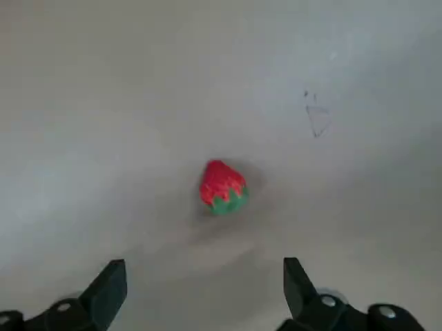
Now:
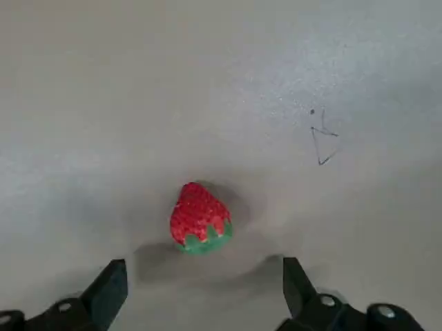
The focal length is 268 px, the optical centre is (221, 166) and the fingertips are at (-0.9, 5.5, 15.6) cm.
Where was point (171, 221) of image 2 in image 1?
[201, 188]
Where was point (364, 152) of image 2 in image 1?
[351, 123]
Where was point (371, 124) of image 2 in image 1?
[355, 99]
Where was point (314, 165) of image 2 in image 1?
[311, 138]
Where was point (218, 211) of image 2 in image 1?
[236, 179]
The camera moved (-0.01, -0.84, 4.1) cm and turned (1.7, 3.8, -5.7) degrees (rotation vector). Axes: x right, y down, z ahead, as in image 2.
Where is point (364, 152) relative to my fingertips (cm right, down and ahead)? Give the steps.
Same point in image 1: (351, 123)
Lens distortion: small
With the camera's turn undone = (351, 123) rotated by (-1.7, -3.8, 5.7) degrees = (332, 144)
Shift in x = 332 - 364 = -32 px
Pixels from centre = 332 - 221 = 111 px
Depth = (focal length * move right - pixels from centre * move ahead) / shift = (268 * (-0.01) - 111 * 4.1) / (-32) = (-2.68 - 455.1) / (-32) = -457.78 / (-32) = 14.3 cm
Right of the camera = (x - centre x) * depth / focal length = (364 - 221) * 14.3 / 268 = 7.6 cm
Down from the camera = (y - centre y) * depth / focal length = (152 - 166) * 14.3 / 268 = -0.7 cm
From the fingertips = (right, down, depth) - fingertips = (7.6, -0.7, 14.3) - (-0.9, 5.5, 15.6) = (8.5, -6.2, -1.3) cm
Would the fingertips close on that exact spot? no
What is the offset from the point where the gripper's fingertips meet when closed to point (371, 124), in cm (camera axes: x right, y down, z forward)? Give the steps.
Same point in image 1: (355, 99)
Lens distortion: small
With the camera's turn undone = (355, 99) rotated by (-1.7, -3.8, 5.7) degrees = (338, 122)
Shift in x = 338 - 371 = -33 px
Pixels from centre = 338 - 221 = 117 px
Depth = (focal length * move right - pixels from centre * move ahead) / shift = (268 * (-0.01) - 117 * 4.1) / (-33) = (-2.68 - 479.7) / (-33) = -482.38 / (-33) = 14.6 cm
Right of the camera = (x - centre x) * depth / focal length = (371 - 221) * 14.6 / 268 = 8.2 cm
Down from the camera = (y - centre y) * depth / focal length = (124 - 166) * 14.6 / 268 = -2.3 cm
From the fingertips = (right, down, depth) - fingertips = (8.2, -2.3, 14.6) - (-0.9, 5.5, 15.6) = (9.1, -7.8, -1.0) cm
Would the fingertips close on that exact spot? no
